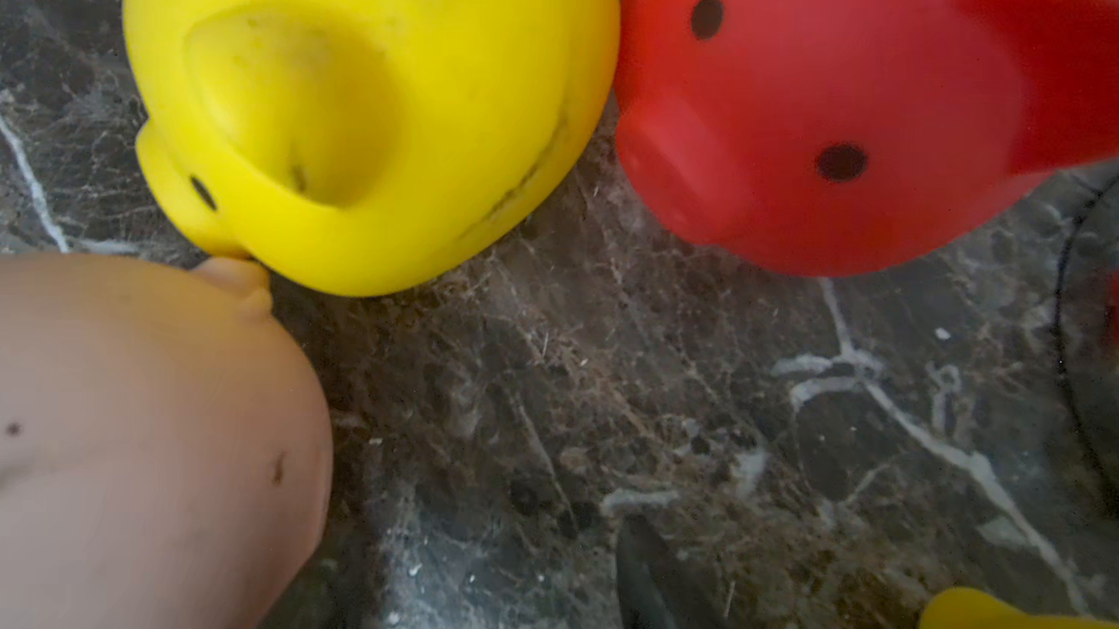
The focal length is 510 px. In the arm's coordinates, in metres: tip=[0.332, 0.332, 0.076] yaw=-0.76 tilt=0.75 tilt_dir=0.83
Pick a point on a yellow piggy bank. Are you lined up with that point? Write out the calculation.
Yellow piggy bank: at (373, 7)
Going straight down, the gripper lands at: (494, 501)
Gap right in the picture: about -0.019 m
Gap up in the picture: about 0.081 m
Picture right, in the arm's axes = (cos(yaw), sin(yaw)) = (cos(-0.76), sin(-0.76)) = (0.725, -0.689)
Picture up, in the arm's axes = (-sin(yaw), cos(yaw)) = (0.689, 0.725)
Move = gap right * picture right + gap up * picture up = -0.019 * (0.725, -0.689) + 0.081 * (0.689, 0.725) = (0.042, 0.072) m
Target = tip + move = (0.332, 0.332) + (0.042, 0.072) = (0.374, 0.404) m
Distance to move = sqrt(0.042^2 + 0.072^2) = 0.083 m
Lined up (within 0.02 m)? 0.083 >= 0.02, so no
